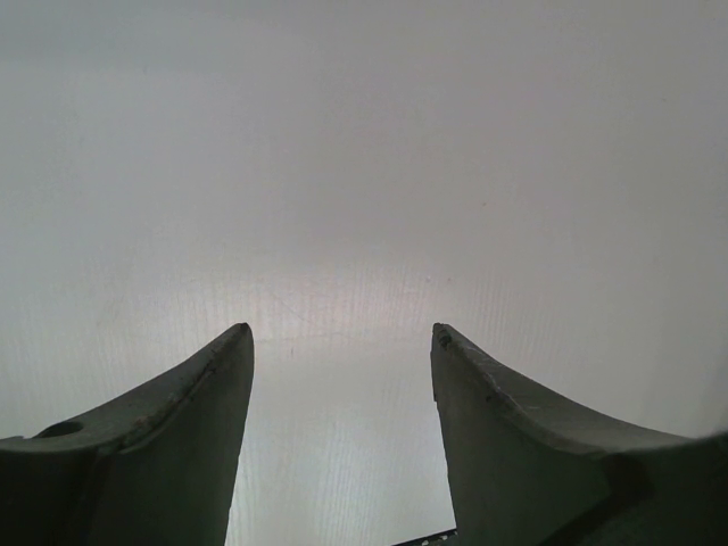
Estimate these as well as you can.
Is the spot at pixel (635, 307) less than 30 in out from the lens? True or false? true
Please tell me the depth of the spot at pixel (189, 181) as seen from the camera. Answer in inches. ~9.0 in
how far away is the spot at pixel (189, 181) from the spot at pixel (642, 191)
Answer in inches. ~11.3 in
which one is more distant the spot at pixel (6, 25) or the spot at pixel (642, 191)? the spot at pixel (642, 191)
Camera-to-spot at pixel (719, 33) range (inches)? ~11.9 in
